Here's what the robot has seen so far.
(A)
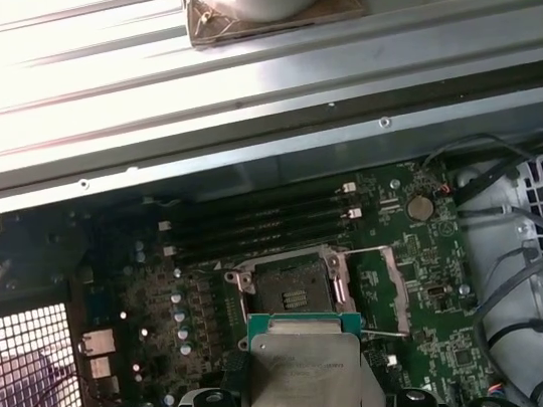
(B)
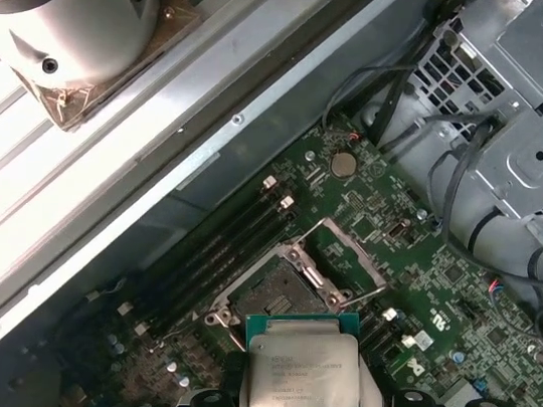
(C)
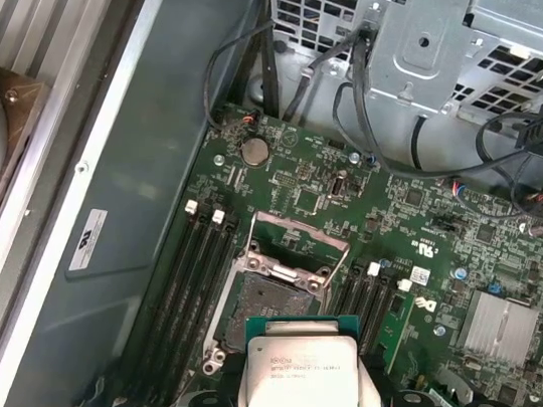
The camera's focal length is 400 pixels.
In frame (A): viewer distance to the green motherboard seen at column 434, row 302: 31 cm
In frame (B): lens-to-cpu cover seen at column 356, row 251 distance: 31 cm
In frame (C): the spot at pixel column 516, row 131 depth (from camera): 31 cm
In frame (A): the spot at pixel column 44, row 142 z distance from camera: 37 cm
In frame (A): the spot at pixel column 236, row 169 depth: 25 cm
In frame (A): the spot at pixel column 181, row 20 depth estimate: 38 cm
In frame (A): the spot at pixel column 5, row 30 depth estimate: 38 cm
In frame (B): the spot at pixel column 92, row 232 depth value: 17 cm
